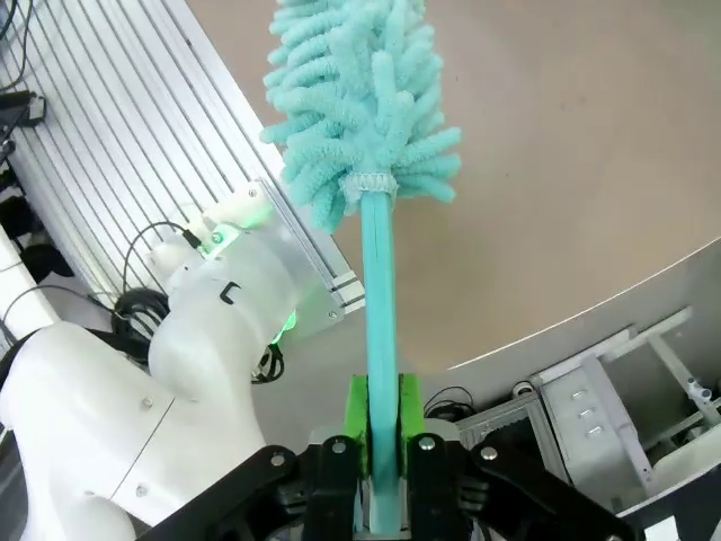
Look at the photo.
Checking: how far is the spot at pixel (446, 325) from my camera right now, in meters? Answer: Estimated at 0.444m.
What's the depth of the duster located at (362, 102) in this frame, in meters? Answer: I'd say 0.119m.
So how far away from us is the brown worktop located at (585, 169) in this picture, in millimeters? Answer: 353mm or so.
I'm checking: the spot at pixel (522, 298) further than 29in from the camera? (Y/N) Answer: N
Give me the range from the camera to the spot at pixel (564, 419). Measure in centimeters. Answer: Roughly 126.3cm.
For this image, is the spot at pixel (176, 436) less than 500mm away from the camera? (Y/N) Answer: Y
